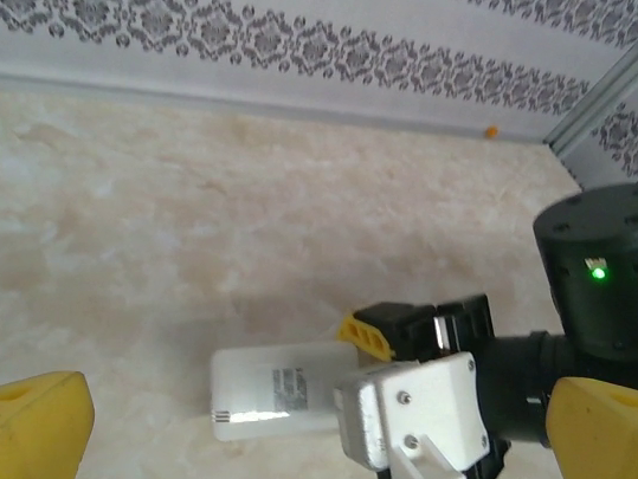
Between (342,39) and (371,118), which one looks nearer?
(342,39)

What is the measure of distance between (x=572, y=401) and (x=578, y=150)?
2.802 ft

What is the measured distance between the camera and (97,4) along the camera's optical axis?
1.411 ft

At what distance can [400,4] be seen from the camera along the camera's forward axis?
0.53 meters

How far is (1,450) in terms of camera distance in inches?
2.72

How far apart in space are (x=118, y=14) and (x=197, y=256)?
0.835 feet

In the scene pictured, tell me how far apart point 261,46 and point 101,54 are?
16.8 cm

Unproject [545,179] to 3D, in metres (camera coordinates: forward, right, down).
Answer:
(0.708, 0.346, -0.092)

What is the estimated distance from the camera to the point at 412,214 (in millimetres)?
538

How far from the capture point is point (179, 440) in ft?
1.01

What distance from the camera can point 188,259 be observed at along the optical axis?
392 millimetres

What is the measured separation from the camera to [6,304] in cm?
31.7

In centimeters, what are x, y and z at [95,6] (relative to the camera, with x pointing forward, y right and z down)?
(43.0, -21.2, -22.1)

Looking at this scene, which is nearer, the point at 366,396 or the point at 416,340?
the point at 366,396

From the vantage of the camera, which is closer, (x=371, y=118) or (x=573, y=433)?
(x=573, y=433)

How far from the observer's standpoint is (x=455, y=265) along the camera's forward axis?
51.2 cm

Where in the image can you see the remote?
[271, 396]

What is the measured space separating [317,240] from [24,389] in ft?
1.25
